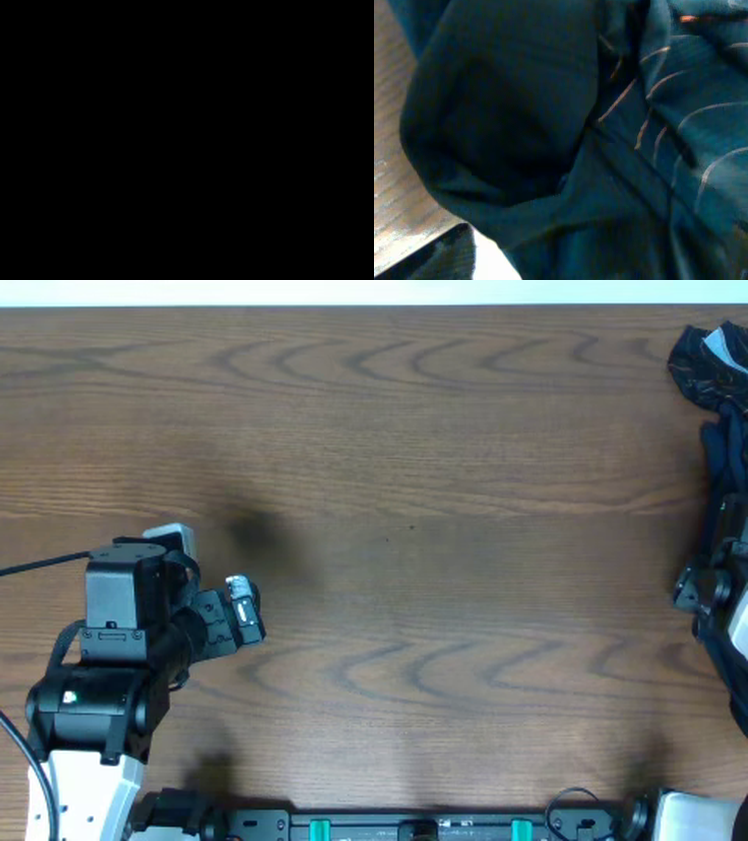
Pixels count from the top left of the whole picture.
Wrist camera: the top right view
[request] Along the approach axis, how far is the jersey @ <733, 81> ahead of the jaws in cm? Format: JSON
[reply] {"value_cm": 3.3}
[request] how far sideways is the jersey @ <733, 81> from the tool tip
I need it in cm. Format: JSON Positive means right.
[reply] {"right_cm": 4.4}
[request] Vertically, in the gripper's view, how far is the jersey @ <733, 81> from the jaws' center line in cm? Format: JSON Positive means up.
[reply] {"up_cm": 4.1}
